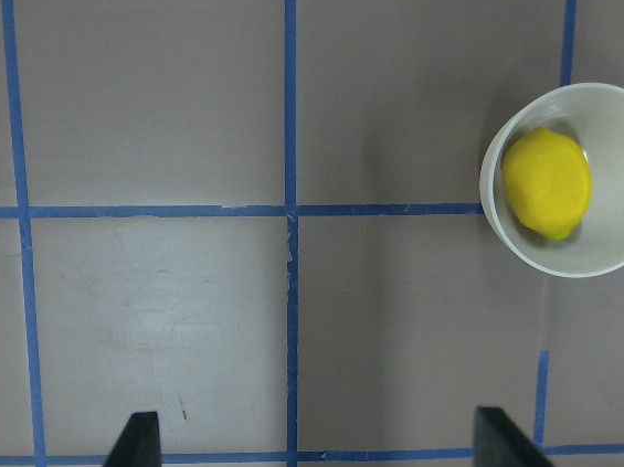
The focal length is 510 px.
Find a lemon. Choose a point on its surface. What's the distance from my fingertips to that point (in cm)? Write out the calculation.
Where the fingertips would meet: pixel (313, 419), depth ~ 16.0 cm
Lemon: pixel (547, 184), depth ~ 40.9 cm
Ahead = object depth - fingertip depth = 40.9 - 16.0 = 24.9 cm
Right of the fingertips ~ 20.6 cm
Down from the fingertips ~ -9.8 cm
Total distance = sqrt(ahead**2 + right**2 + down**2) = sqrt(24.9**2 + 20.6**2 + (-9.8)**2) = 33.8 cm
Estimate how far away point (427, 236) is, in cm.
46.7
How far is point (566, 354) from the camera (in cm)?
48.7
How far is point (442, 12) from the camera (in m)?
0.439
